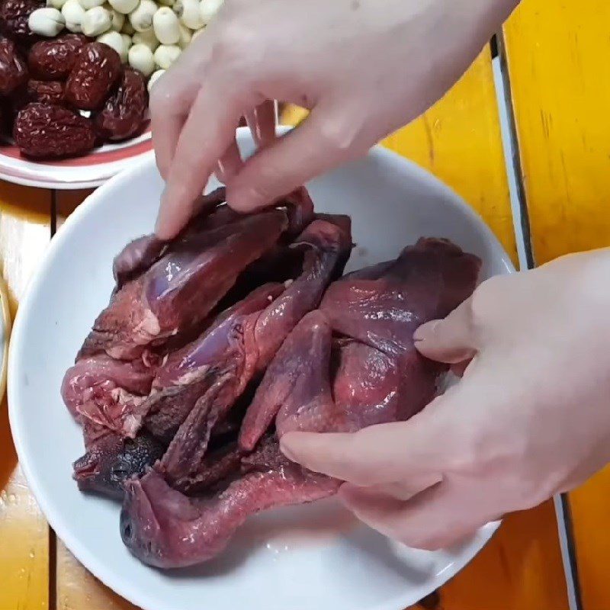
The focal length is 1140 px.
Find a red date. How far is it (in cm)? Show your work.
Location: (52, 132)
Edges: (13, 126), (94, 137)
Span in the image = √((94 - 13)² + (137 - 126)²) = 82 px
True span ≈ 4.1 cm
Distance from the camera = focal length · true span / span in the image = 1140 · 4.1 / 82 = 57.0 cm
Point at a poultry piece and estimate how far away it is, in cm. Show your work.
Location: (303, 395)
Edges: (139, 557), (471, 255)
Span in the image = √((471 - 139)² + (557 - 255)²) = 449 px
True span ≈ 19.2 cm
Distance from the camera = focal length · true span / span in the image = 1140 · 19.2 / 449 = 48.7 cm
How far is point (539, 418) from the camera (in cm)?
40.2
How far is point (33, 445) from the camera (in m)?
0.493
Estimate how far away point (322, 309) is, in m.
0.498
